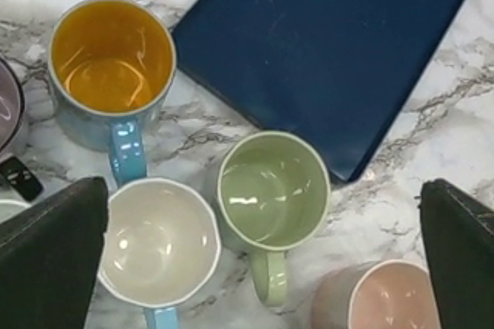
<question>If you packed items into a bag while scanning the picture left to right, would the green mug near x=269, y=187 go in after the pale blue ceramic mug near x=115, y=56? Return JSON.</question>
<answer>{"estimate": "yes"}</answer>
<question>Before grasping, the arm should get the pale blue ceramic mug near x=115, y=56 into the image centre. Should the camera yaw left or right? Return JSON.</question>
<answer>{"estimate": "left"}</answer>
